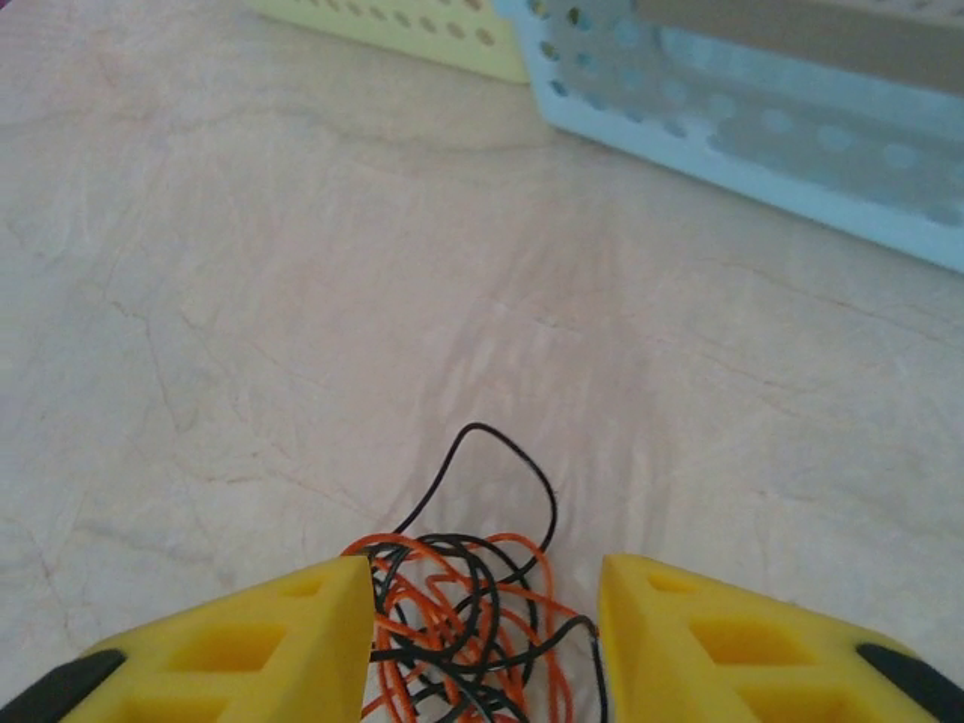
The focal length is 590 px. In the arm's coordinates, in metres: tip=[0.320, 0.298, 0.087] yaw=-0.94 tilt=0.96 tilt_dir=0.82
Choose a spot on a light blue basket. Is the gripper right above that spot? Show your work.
Light blue basket: pixel (859, 154)
Where the gripper would land: (554, 617)
Gap right in the picture ≈ 0.088 m
Gap up in the picture ≈ 0.100 m
Picture right, in the arm's axes = (cos(yaw), sin(yaw)) = (cos(-0.94), sin(-0.94)) = (0.590, -0.808)
Picture up, in the arm's axes = (-sin(yaw), cos(yaw)) = (0.808, 0.590)
Move = gap right · picture right + gap up · picture up = 0.088 · (0.590, -0.808) + 0.100 · (0.808, 0.590) = (0.133, -0.012) m
Goal = tip + move = (0.320, 0.298) + (0.133, -0.012) = (0.453, 0.286) m
Distance to move = √(0.133² + (-0.012)²) = 0.134 m
Lined up (within 0.02 m)? 0.134 ≥ 0.02, so no
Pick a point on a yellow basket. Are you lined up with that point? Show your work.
Yellow basket: pixel (460, 33)
Where the gripper would land: (554, 617)
Gap right in the picture ≈ -0.019 m
Gap up in the picture ≈ 0.210 m
Picture right, in the arm's axes = (cos(yaw), sin(yaw)) = (cos(-0.94), sin(-0.94)) = (0.590, -0.808)
Picture up, in the arm's axes = (-sin(yaw), cos(yaw)) = (0.808, 0.590)
Move = gap right · picture right + gap up · picture up = -0.019 · (0.590, -0.808) + 0.210 · (0.808, 0.590) = (0.158, 0.139) m
Goal = tip + move = (0.320, 0.298) + (0.158, 0.139) = (0.478, 0.437) m
Distance to move = √(0.158² + 0.139²) = 0.210 m
Lined up (within 0.02 m)? 0.210 ≥ 0.02, so no
